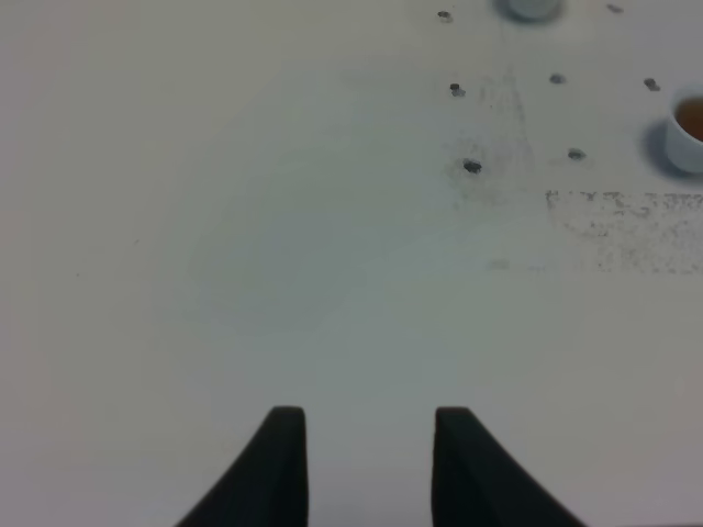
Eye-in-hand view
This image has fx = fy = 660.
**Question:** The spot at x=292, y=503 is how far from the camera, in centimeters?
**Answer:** 10.0 cm.

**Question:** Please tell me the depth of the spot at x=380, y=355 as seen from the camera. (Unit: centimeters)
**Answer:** 35.6 cm.

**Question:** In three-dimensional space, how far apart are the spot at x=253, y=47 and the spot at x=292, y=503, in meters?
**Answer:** 0.431 m.

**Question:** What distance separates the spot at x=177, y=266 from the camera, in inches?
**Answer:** 15.0 in.

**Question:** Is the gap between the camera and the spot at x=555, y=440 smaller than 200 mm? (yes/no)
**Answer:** No.

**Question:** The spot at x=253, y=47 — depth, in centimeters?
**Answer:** 48.0 cm.

